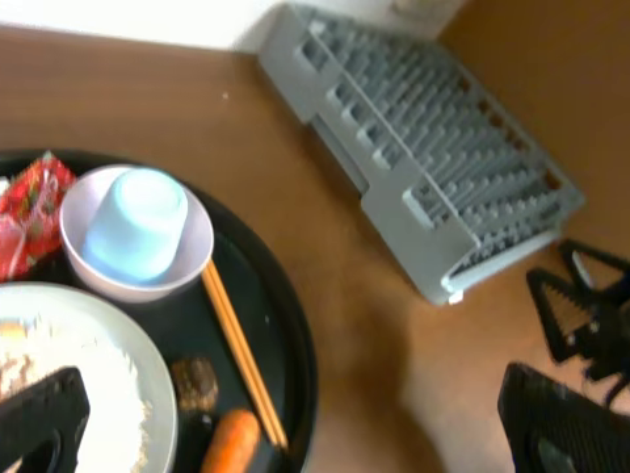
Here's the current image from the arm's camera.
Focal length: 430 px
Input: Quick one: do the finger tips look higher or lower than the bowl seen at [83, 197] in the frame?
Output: In the frame, the finger tips appear lower than the bowl seen at [83, 197].
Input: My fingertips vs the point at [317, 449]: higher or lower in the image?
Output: The fingertips are higher in the image.
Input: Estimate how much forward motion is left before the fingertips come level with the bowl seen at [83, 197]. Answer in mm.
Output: The bowl seen at [83, 197] is 247 mm ahead.
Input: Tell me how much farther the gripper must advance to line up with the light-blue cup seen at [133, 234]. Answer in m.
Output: Approximately 0.20 m.
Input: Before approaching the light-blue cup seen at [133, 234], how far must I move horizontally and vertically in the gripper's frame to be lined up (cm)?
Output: Move the gripper 12 cm to the left and 6 cm down.
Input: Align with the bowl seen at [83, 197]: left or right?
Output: Left, that's it.
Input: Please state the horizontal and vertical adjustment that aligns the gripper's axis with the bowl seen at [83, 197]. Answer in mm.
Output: To center the bowl seen at [83, 197] on the tool axis, the gripper moves 170 mm to the left and 49 mm down.
